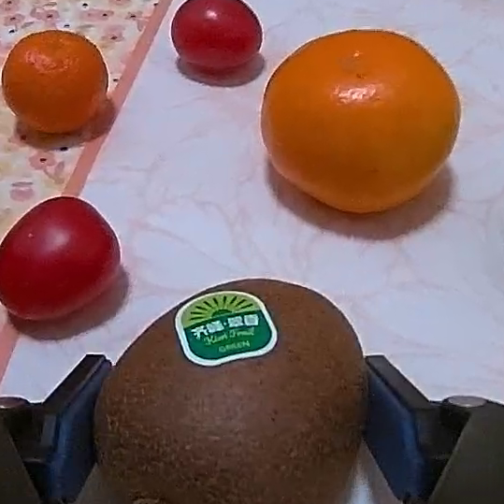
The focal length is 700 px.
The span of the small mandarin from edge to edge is 4 cm.
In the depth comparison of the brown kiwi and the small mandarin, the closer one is the brown kiwi.
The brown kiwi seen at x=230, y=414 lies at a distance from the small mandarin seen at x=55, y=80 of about 14 cm.
